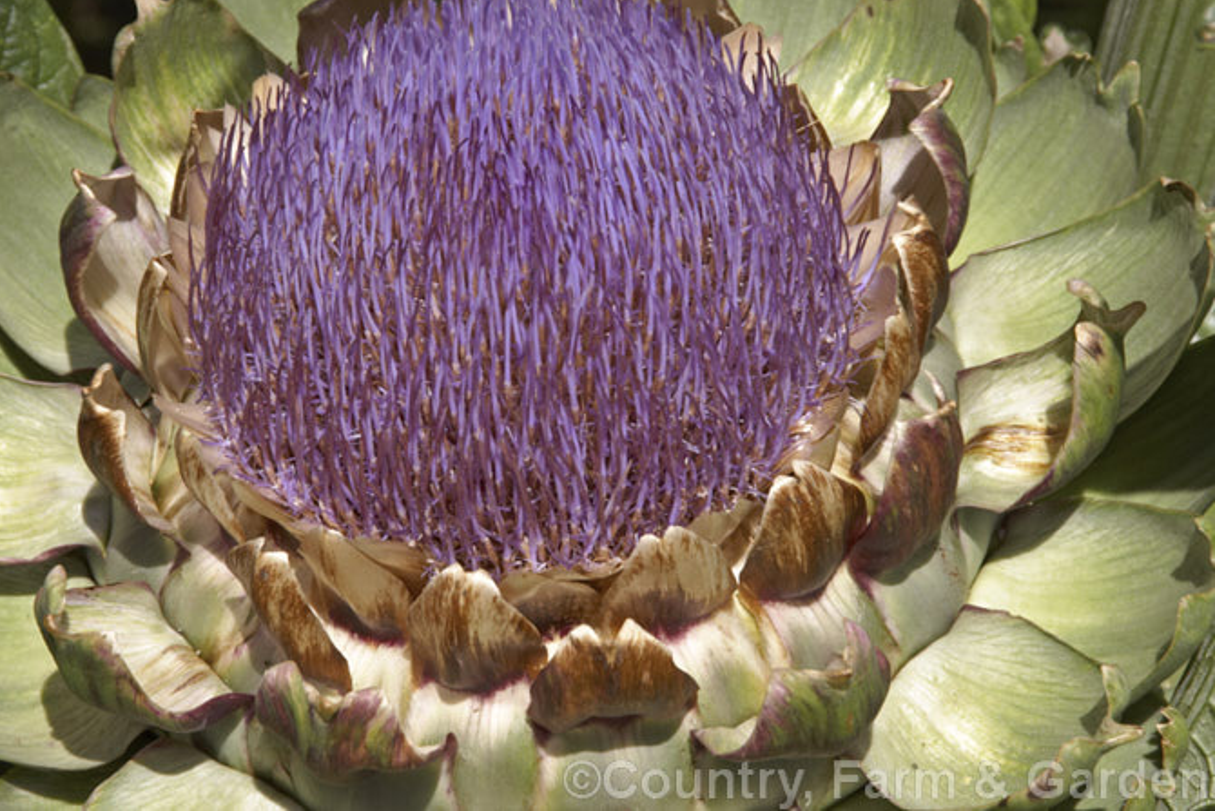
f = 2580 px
- Find the distance between the green leaf at (20,214) and the purple floret at (519,278). Measure in centimetres.
= 9.6
- I'm trying to tell which is farther from the camera, the green leaf at (20,214) or the purple floret.
= green leaf
